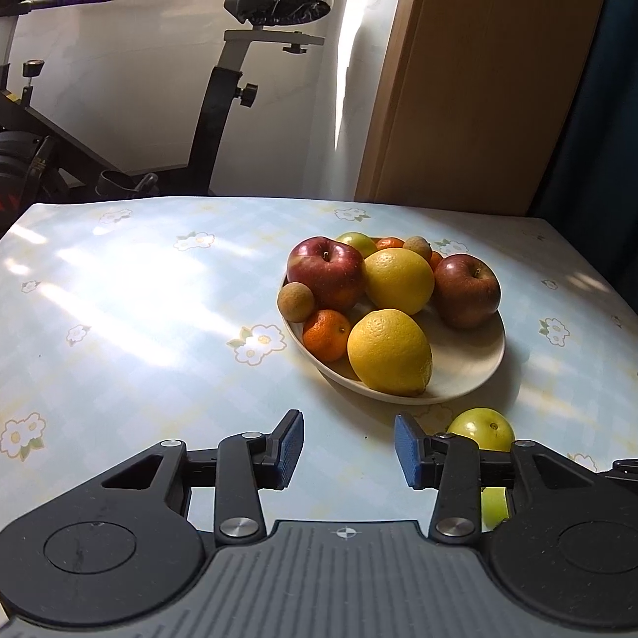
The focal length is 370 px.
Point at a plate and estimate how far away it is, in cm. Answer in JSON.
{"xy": [466, 357], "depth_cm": 31.0}
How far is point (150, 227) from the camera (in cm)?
38.0
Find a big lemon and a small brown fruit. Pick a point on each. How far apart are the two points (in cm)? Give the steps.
Big lemon: at (390, 355), depth ~ 23.6 cm
Small brown fruit: at (295, 298), depth ~ 26.0 cm
Difference in the image plane ~ 7.6 cm
Depth difference = 26.0 - 23.6 = 2.4 cm
Distance = sqrt(difference in the image plane**2 + depth difference**2) = sqrt(7.6**2 + 2.4**2) = 8.0 cm
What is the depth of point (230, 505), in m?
0.07
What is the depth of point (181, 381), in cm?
25.0
